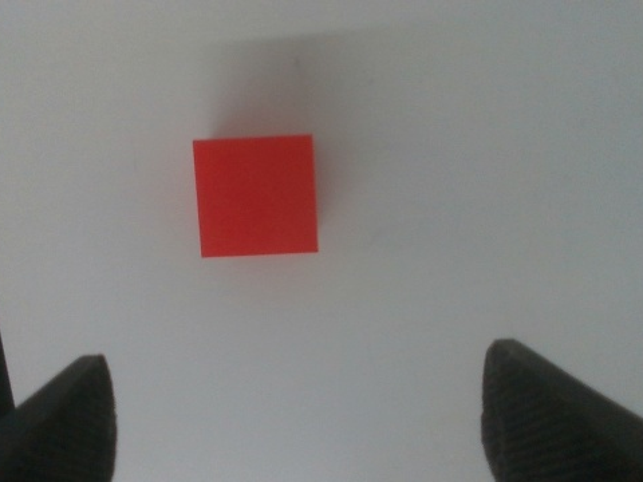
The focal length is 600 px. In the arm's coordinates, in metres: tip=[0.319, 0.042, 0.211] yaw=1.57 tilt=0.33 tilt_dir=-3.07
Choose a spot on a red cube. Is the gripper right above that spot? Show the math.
Red cube: pixel (256, 196)
Going straight down, the gripper lands at: (305, 281)
Error right in the image ≈ -0.018 m
Error up in the image ≈ 0.041 m
Image right, in the arm's axes = (cos(yaw), sin(yaw)) = (cos(1.57), sin(1.57)) = (0.001, 1.000)
Image up, in the arm's axes = (-sin(yaw), cos(yaw)) = (-1.000, 0.001)
Move = error right × image right + error up × image up = -0.018 × (0.001, 1.000) + 0.041 × (-1.000, 0.001) = (-0.041, -0.018) m
Target = tip + move = (0.319, 0.042) + (-0.041, -0.018) = (0.278, 0.024) m
Length of the move = √((-0.041)² + (-0.018)²) = 0.045 m
Lined up (within 0.02 m)? 0.045 ≥ 0.02, so no
